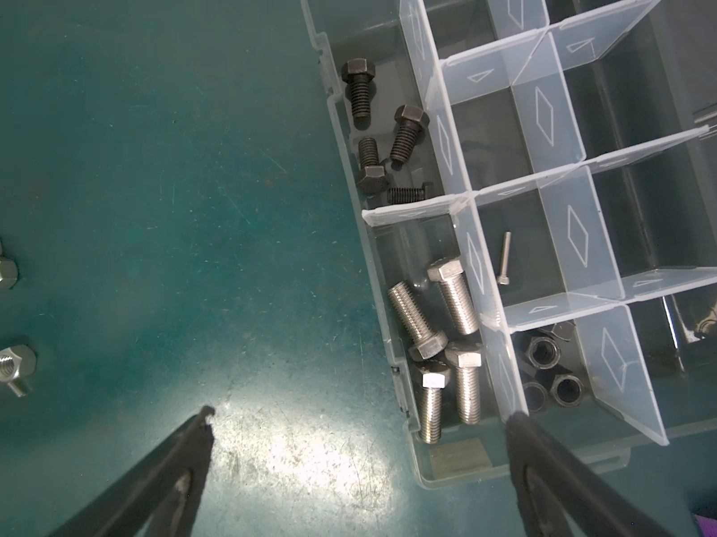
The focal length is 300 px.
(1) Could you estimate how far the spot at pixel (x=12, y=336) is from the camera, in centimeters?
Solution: Approximately 25.2 cm.
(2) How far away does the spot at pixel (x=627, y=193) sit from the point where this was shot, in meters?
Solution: Depth: 0.215 m.
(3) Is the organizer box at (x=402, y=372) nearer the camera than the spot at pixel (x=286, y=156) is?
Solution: yes
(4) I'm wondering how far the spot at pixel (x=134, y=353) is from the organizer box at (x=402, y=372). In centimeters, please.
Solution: That's roughly 21.7 cm.
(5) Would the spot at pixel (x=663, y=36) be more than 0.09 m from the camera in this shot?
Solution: yes
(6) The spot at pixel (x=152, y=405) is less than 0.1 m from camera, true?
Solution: no
